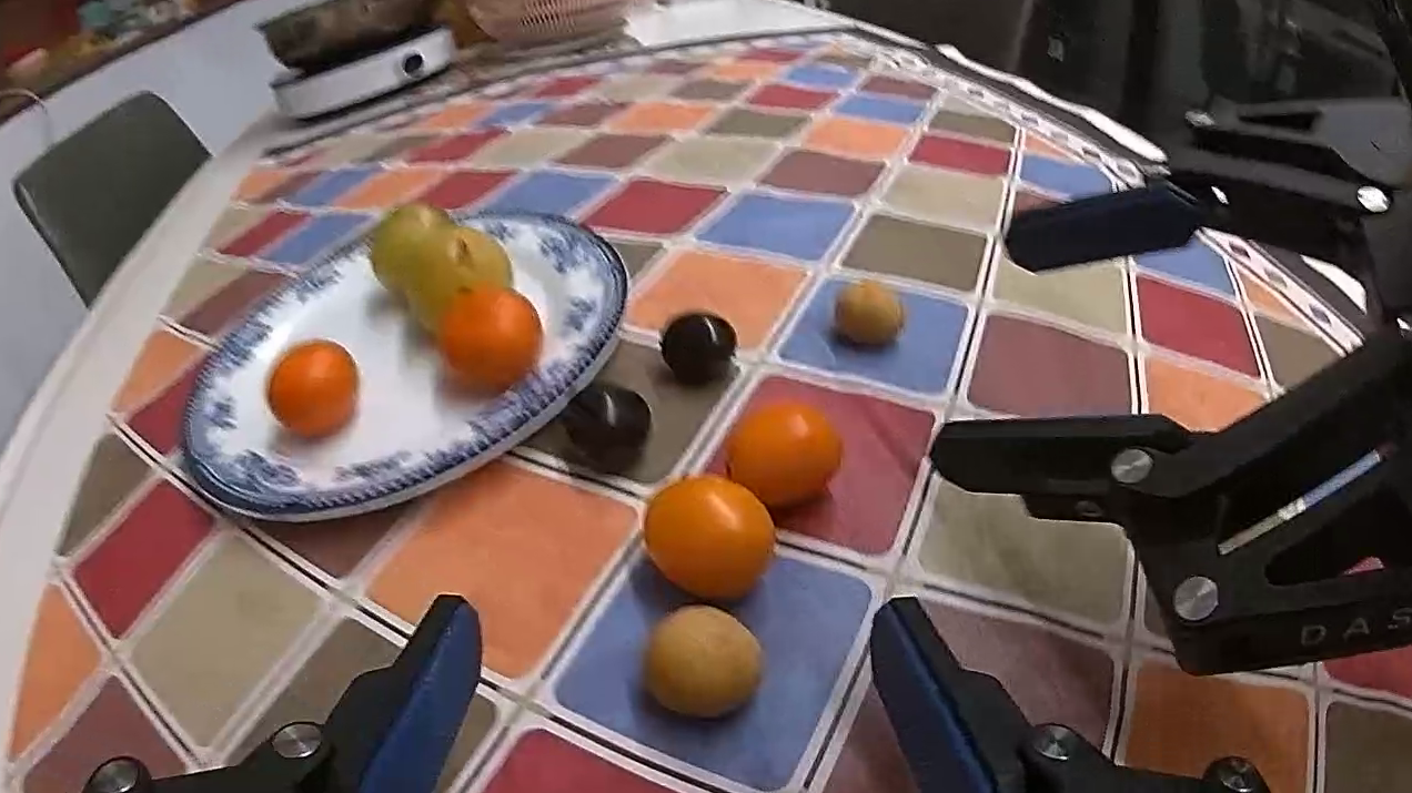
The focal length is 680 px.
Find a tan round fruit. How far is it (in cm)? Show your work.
Position in the image: (704, 659)
Edges: (642, 662), (763, 662)
Size in the image = 763 − 642 = 121 px
Physical size ≈ 2.9 cm
Distance from the camera = focal length × physical size / size in the image = 680 × 2.9 / 121 = 16.3 cm
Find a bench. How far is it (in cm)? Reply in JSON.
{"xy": [1220, 705], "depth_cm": 13.7}
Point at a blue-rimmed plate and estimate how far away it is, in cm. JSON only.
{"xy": [516, 395], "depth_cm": 24.6}
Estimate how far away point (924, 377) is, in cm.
24.7
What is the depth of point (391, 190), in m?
0.454
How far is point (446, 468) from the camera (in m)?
0.215
